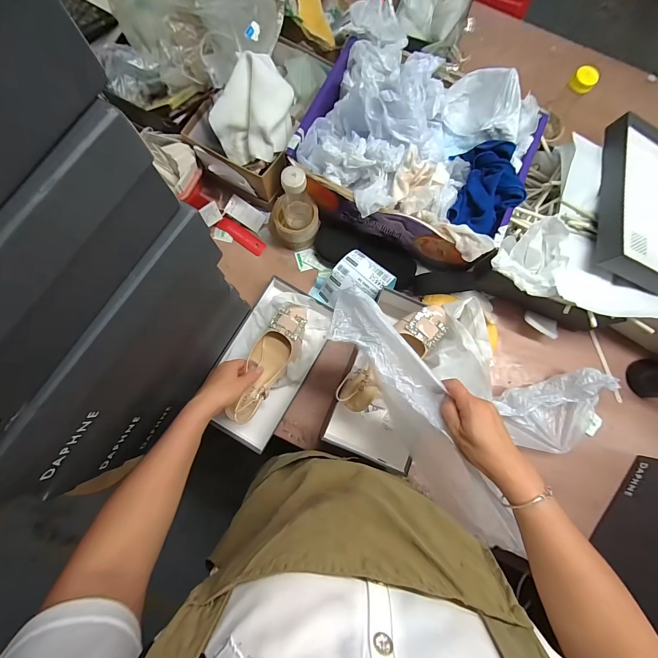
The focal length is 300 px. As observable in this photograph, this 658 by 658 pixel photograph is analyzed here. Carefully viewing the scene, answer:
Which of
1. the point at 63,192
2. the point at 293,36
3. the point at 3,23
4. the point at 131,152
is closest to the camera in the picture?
the point at 3,23

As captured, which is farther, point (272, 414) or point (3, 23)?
point (272, 414)

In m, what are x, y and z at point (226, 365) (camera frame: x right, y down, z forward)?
(-0.167, 0.059, 0.500)

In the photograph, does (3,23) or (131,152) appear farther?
(131,152)

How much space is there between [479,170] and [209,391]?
589 millimetres

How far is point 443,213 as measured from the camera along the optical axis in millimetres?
536

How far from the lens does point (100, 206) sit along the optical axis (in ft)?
0.65

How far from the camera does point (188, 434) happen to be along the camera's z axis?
15.86 inches

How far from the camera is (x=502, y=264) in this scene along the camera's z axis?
0.55m

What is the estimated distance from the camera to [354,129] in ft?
1.86

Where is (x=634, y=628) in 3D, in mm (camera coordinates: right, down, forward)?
(275, 269, 274)

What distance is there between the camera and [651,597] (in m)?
0.45

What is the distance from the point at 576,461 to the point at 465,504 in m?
0.42

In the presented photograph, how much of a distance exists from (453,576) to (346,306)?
30.9 centimetres

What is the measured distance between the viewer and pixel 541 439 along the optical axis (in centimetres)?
58.4

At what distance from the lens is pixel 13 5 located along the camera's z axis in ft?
0.42

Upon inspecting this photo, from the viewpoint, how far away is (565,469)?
713 millimetres

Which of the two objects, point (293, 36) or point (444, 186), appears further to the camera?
point (293, 36)

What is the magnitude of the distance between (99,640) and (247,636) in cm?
12.3

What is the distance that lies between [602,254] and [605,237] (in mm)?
29

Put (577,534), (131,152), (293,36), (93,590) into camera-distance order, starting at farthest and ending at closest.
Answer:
(293,36)
(577,534)
(93,590)
(131,152)

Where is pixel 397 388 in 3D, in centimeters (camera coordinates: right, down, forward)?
(9.2, 8.1, 41.2)

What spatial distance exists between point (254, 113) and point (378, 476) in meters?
0.62
